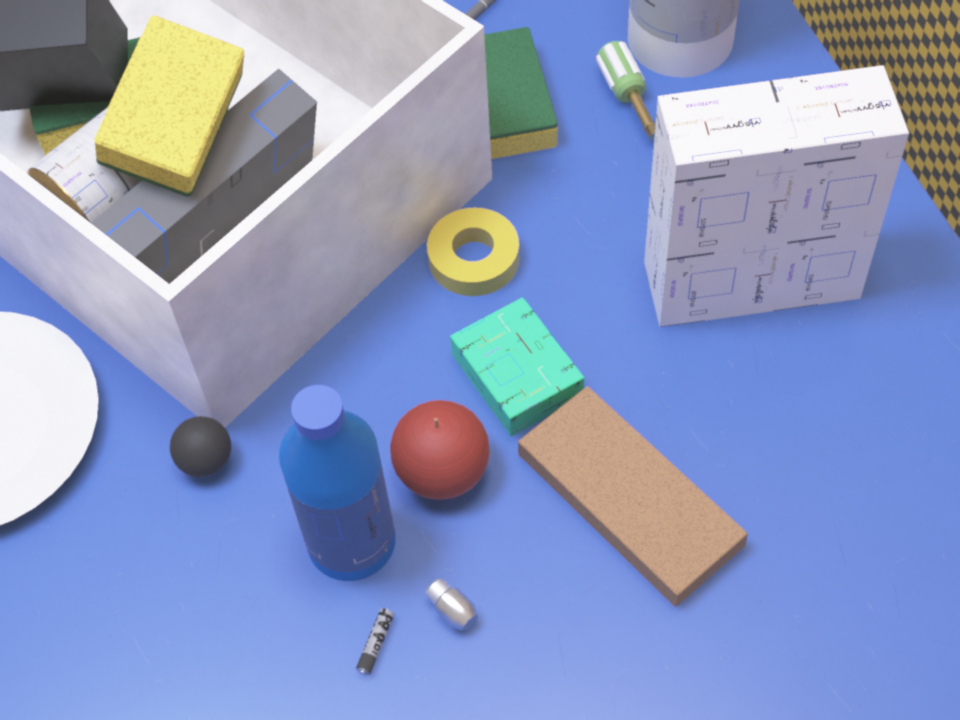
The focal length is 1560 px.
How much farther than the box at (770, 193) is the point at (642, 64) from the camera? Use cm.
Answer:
25.8 centimeters, approximately.
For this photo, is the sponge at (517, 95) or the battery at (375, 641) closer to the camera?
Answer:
the battery
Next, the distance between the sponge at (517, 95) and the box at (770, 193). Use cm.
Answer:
My estimate is 28.1 centimeters.
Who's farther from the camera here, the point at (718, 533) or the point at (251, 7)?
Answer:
The point at (251, 7) is further.
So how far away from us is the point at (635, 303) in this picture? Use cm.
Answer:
About 116.4 centimeters.
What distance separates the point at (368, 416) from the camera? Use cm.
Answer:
112.2 centimeters or so.
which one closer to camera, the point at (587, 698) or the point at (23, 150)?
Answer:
It's the point at (587, 698).
